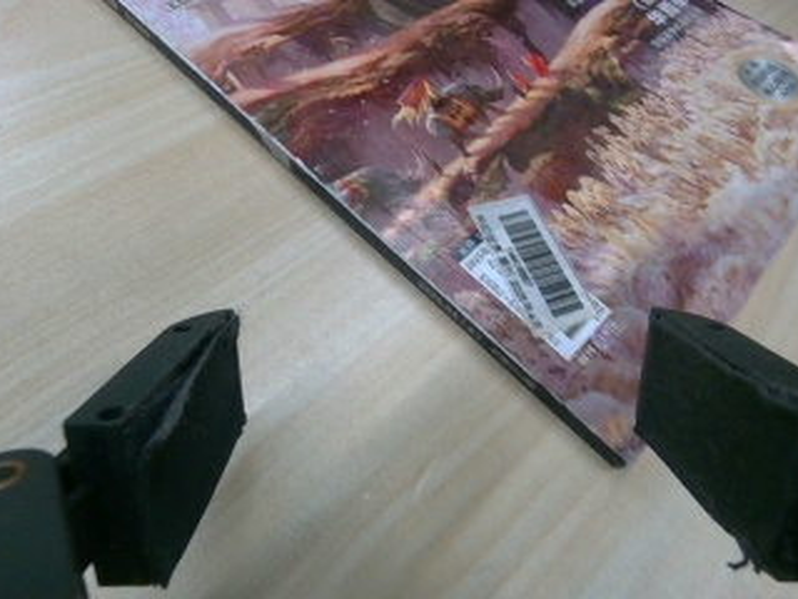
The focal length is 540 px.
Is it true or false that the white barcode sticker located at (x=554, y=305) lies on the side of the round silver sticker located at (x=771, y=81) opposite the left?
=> false
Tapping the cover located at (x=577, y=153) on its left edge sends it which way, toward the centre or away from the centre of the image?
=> away from the centre
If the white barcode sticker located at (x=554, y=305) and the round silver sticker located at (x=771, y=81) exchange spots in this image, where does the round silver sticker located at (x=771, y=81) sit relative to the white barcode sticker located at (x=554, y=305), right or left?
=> left
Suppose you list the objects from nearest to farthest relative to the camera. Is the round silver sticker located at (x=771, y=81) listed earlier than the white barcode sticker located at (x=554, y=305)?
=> no
